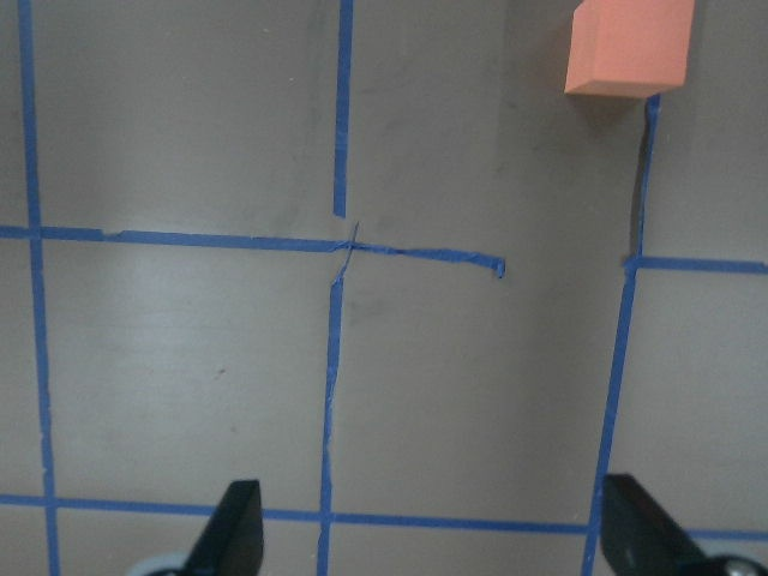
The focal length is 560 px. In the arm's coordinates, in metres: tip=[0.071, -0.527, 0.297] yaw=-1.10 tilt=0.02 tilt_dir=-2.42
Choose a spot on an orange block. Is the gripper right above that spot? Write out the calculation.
Orange block: at (628, 42)
Going straight down, the gripper lands at: (402, 316)
Offset right in the image ≈ 0.151 m
Offset up in the image ≈ 0.190 m
Image right, in the arm's axes = (cos(yaw), sin(yaw)) = (cos(-1.10), sin(-1.10)) = (0.454, -0.891)
Image up, in the arm's axes = (-sin(yaw), cos(yaw)) = (0.891, 0.454)
Move = offset right × image right + offset up × image up = 0.151 × (0.454, -0.891) + 0.190 × (0.891, 0.454) = (0.238, -0.048) m
Target = tip + move = (0.071, -0.527) + (0.238, -0.048) = (0.309, -0.575) m
Length of the move = √(0.238² + (-0.048)²) = 0.243 m
Lined up (within 0.02 m)? 0.243 ≥ 0.02, so no
